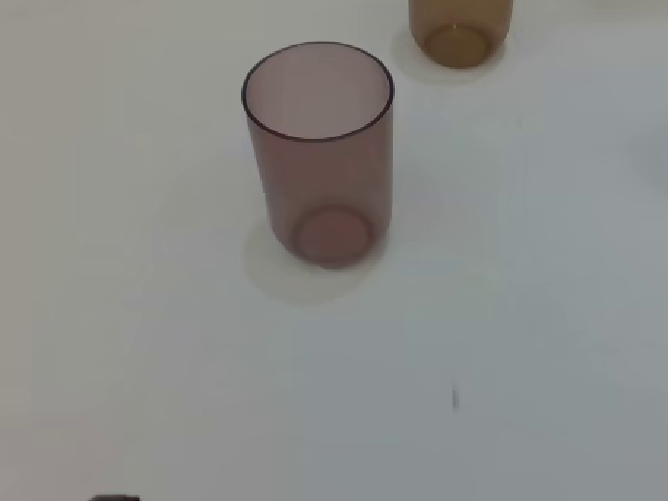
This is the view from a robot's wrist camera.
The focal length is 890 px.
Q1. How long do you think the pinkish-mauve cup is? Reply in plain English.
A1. A ruler laid along the pinkish-mauve cup would read about 10.5 cm.

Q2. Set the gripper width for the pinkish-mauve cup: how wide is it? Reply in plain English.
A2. The physical width of the pinkish-mauve cup comes out to 6.1 cm.

